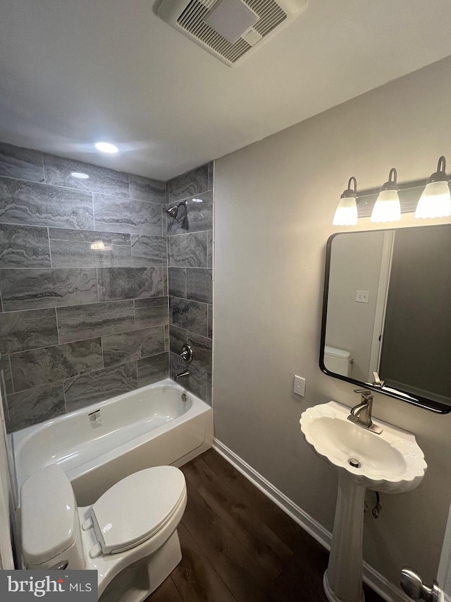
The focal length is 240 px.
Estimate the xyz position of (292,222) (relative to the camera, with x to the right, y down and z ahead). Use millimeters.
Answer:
(406, -472, 1467)

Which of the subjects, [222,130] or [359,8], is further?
[222,130]

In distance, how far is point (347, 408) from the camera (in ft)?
4.26

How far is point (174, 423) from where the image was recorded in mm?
1987

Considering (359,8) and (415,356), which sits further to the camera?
(415,356)

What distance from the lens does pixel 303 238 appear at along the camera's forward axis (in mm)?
1429

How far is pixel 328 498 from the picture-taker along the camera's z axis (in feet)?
4.75

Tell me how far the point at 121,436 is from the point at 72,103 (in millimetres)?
2508

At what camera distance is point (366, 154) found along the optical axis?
1157mm

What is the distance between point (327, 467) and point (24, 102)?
8.47 feet

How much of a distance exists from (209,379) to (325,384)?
1111mm

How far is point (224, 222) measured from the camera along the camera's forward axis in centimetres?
190

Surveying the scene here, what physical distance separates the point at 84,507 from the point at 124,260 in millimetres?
1823

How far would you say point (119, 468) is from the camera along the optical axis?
167 cm

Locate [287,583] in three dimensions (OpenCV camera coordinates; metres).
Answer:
(0.33, 1.50, 1.29)

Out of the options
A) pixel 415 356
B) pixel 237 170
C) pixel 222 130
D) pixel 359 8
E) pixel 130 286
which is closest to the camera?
pixel 359 8

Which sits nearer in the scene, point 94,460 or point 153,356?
point 94,460

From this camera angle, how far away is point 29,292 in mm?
1844

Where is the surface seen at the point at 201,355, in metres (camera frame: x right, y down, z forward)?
(-0.22, 0.51, 2.28)

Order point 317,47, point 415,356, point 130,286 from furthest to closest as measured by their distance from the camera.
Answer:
point 130,286, point 415,356, point 317,47

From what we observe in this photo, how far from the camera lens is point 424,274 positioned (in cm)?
106

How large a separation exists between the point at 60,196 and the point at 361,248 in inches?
85.1

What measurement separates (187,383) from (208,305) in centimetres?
92
